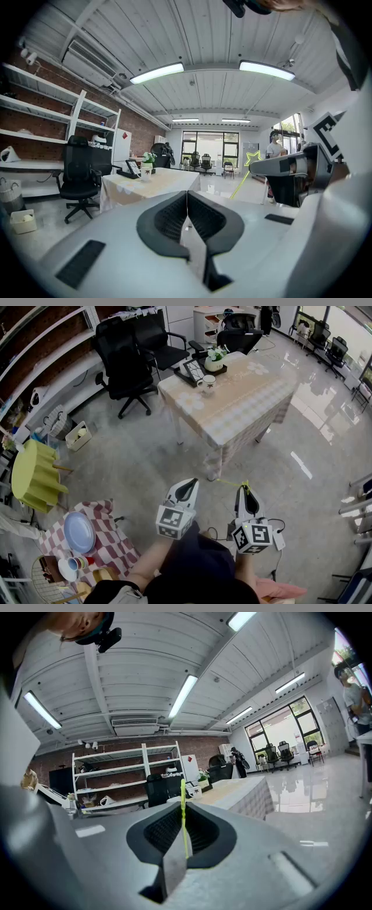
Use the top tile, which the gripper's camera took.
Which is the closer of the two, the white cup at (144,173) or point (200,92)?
The white cup at (144,173).
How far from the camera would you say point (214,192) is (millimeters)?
2307 mm.
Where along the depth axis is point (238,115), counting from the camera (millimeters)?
3402 mm.
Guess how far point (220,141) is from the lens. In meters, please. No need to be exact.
4.66 m.
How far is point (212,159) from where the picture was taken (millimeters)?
4731 mm.
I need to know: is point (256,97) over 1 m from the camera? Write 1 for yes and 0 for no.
1
